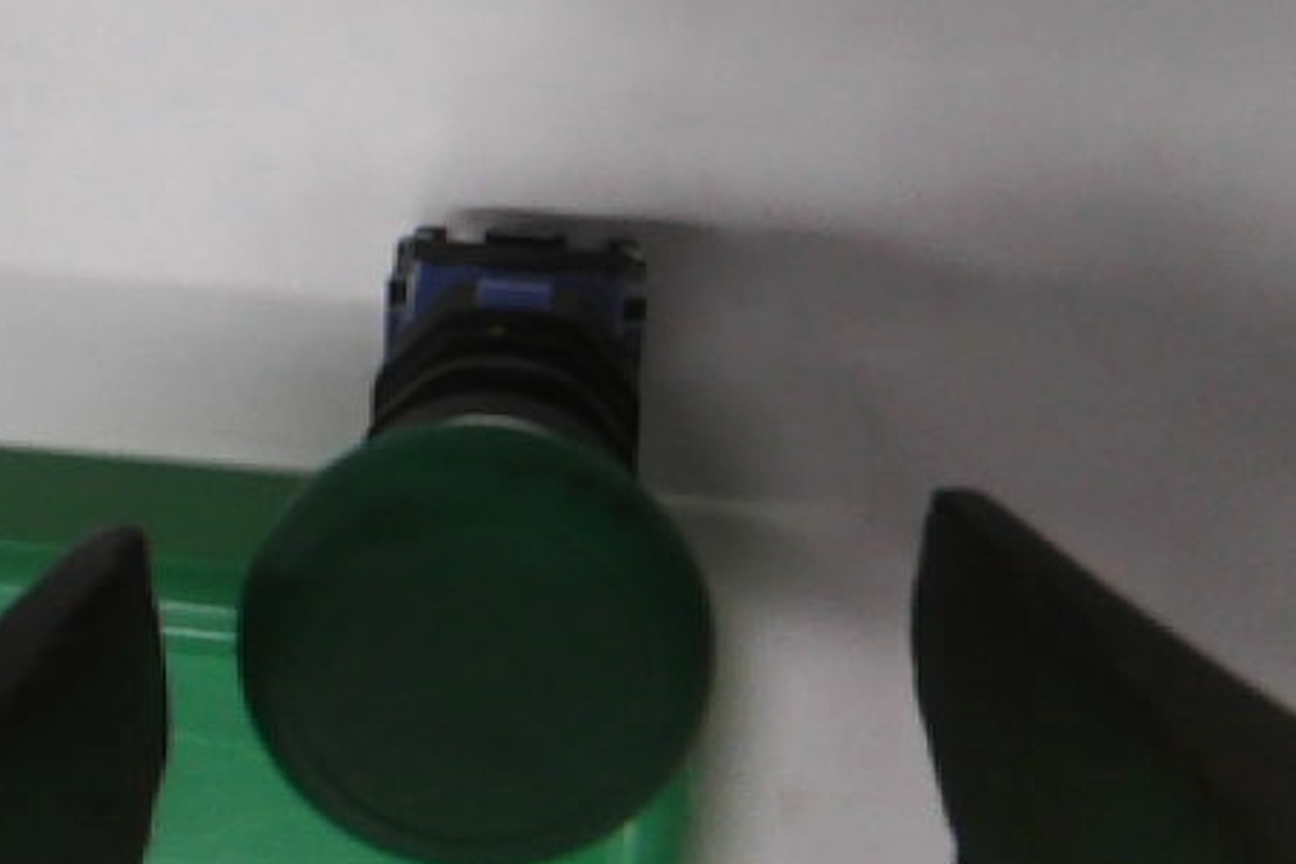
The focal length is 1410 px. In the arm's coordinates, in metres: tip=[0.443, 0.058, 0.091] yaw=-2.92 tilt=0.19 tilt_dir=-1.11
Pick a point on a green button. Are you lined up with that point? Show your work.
Green button: at (479, 610)
Spot straight below the gripper: (559, 619)
Offset right in the image: about -0.007 m
Offset up in the image: about 0.003 m
Image right, in the arm's axes = (cos(yaw), sin(yaw)) = (cos(-2.92), sin(-2.92)) = (-0.976, -0.220)
Image up, in the arm's axes = (-sin(yaw), cos(yaw)) = (0.220, -0.976)
Move = offset right * image right + offset up * image up = -0.007 * (-0.976, -0.220) + 0.003 * (0.220, -0.976) = (0.007, -0.001) m
Target = tip + move = (0.443, 0.058) + (0.007, -0.001) = (0.450, 0.057) m
Distance to move = sqrt(0.007^2 + (-0.001)^2) = 0.007 m
Lined up (within 0.02 m)? 0.007 < 0.02, so yes
